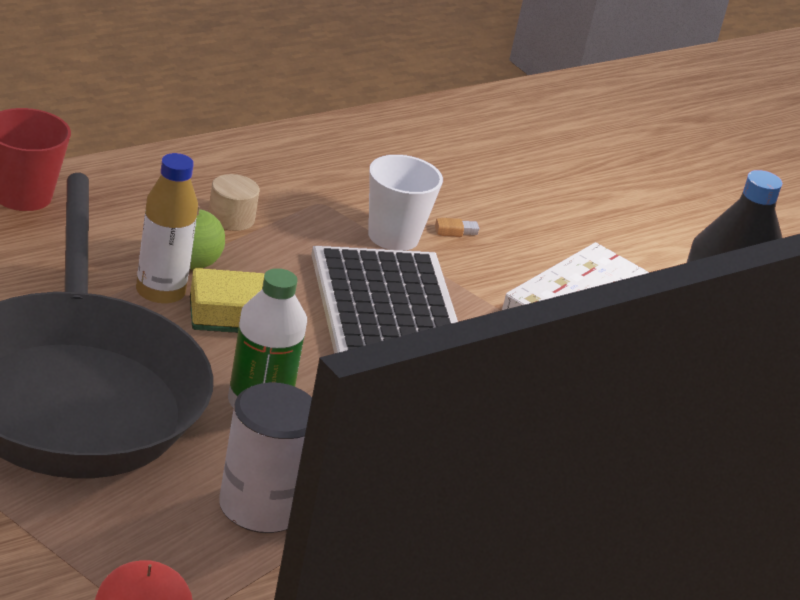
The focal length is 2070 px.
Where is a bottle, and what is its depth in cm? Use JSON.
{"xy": [168, 232], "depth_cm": 195.9}
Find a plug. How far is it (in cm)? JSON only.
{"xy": [455, 227], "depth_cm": 219.4}
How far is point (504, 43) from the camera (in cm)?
403.2
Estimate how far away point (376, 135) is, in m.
2.36
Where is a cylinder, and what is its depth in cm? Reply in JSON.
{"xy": [234, 201], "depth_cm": 211.5}
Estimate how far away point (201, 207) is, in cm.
216.3
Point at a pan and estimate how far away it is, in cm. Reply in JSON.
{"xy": [93, 372], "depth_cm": 188.7}
